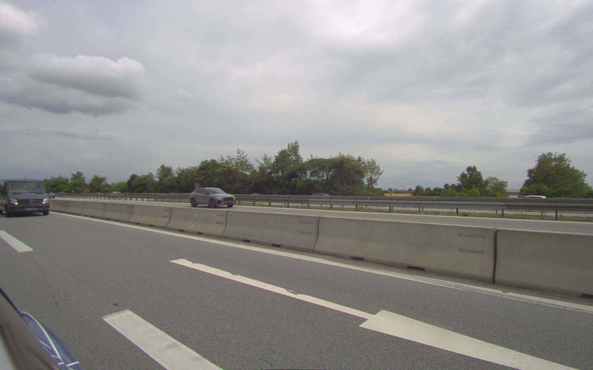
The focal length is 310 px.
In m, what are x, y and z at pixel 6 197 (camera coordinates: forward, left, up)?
(18.76, 17.36, -0.78)

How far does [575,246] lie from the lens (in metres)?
4.24

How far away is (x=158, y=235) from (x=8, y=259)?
3.95 metres

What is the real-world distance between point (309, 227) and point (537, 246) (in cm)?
423

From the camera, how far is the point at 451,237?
5.23m

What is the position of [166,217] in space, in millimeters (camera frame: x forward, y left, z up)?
(11810, 4802, -1258)

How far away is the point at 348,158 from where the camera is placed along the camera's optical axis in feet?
189

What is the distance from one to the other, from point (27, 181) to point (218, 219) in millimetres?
18535

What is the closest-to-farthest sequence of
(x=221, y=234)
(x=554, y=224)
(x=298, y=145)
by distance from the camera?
(x=221, y=234) → (x=554, y=224) → (x=298, y=145)

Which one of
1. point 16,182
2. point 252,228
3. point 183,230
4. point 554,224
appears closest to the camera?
point 252,228

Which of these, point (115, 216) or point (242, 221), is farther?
point (115, 216)

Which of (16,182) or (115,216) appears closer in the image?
(115,216)

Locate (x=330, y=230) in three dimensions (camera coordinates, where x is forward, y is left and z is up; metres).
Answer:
(6.94, -0.86, -1.02)

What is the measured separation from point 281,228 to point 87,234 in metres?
7.09

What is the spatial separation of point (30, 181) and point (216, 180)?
56.4 m

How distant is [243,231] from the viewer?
8785 mm

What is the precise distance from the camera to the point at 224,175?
256 feet

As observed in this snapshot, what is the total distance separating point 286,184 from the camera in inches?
2290

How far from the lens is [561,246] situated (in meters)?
4.34

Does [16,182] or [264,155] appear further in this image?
[264,155]

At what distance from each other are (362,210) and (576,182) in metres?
56.1

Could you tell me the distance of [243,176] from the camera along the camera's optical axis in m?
72.8

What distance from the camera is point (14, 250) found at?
303 inches
